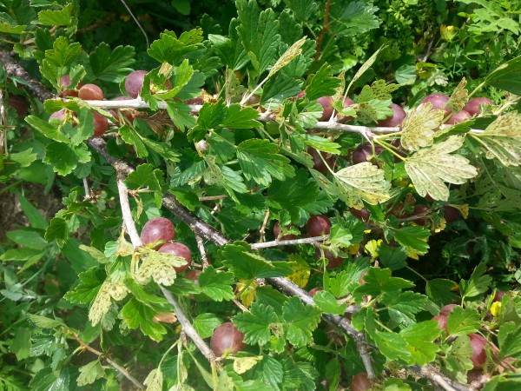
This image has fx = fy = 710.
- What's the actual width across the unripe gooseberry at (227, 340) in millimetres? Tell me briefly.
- My estimate is 17 millimeters.
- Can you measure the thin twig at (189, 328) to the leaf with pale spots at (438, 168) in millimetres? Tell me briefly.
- Roughly 156 millimeters.
